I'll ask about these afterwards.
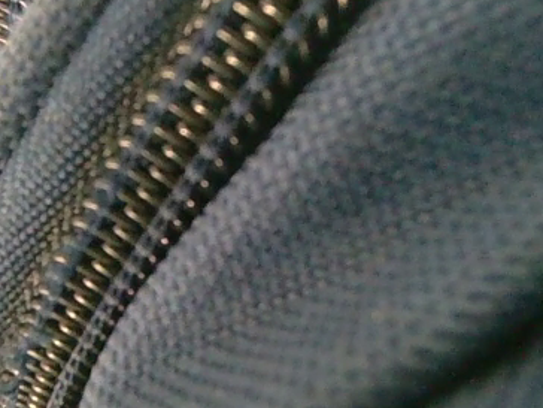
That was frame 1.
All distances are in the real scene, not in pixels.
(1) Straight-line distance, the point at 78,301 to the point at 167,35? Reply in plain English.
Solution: Estimated: 0.033m.
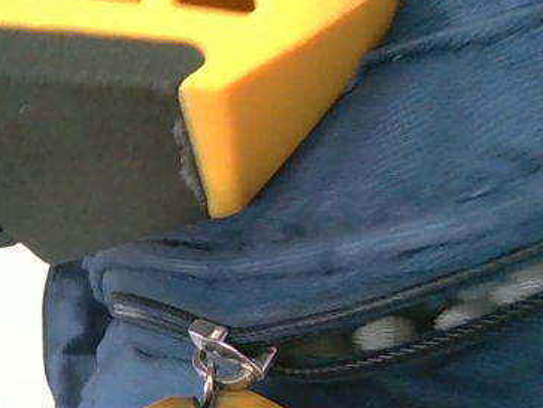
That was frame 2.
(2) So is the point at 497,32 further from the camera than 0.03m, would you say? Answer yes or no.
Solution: yes
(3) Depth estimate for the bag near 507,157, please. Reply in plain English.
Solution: 0.077m.
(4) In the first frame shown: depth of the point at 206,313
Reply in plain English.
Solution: It's roughly 0.060m from the lens.
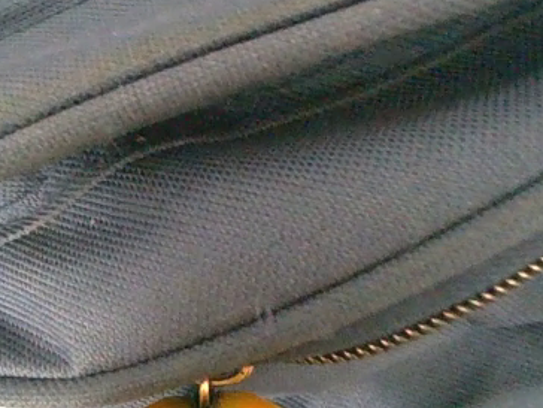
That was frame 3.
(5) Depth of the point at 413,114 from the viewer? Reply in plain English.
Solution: Depth: 0.098m.
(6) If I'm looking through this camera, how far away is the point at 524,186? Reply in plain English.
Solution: About 0.095m.
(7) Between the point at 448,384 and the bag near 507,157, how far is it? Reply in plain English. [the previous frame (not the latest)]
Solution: That's roughly 0.034m.
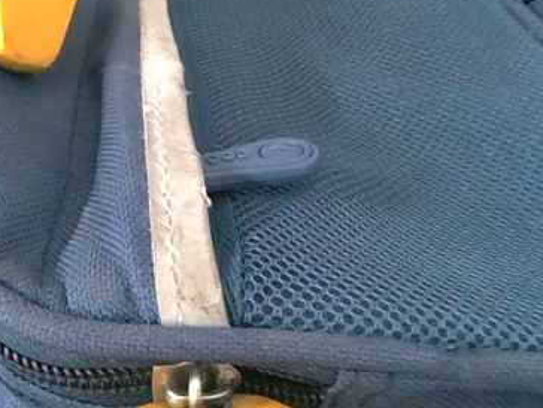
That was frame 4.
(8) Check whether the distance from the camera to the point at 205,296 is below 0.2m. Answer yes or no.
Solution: yes
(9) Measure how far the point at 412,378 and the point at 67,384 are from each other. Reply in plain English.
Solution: Close to 0.054m.
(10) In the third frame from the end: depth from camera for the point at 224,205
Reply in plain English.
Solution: Depth: 0.084m.
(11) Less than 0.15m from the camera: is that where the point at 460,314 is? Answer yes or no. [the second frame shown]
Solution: yes
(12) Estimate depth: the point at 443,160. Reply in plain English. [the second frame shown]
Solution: Roughly 0.080m.
